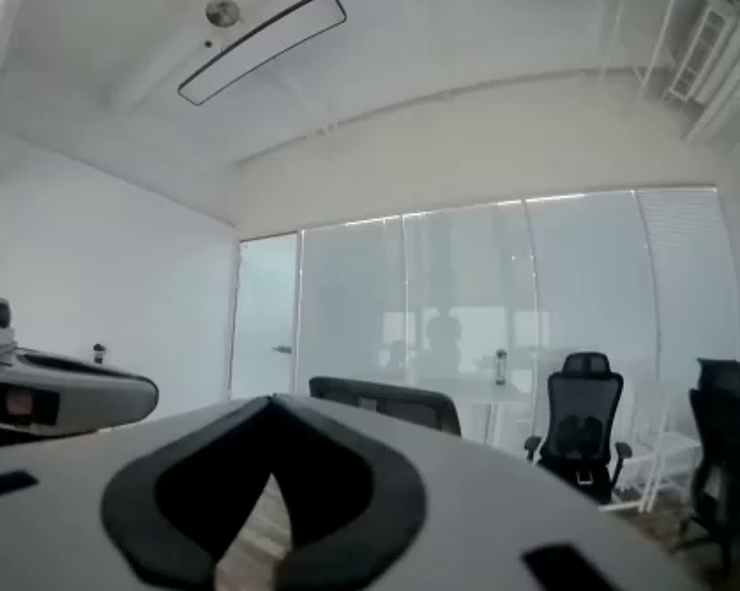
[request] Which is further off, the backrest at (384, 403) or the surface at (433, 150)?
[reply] The surface at (433, 150).
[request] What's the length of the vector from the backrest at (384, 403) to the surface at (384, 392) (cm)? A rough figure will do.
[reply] I'd say 2 centimetres.
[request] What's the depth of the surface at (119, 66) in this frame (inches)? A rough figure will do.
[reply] About 43 inches.
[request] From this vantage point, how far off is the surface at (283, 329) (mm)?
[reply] Depth: 2834 millimetres.
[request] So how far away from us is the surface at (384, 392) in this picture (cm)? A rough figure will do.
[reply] It's about 51 centimetres away.
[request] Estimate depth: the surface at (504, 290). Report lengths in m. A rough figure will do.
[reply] That's 2.25 metres.
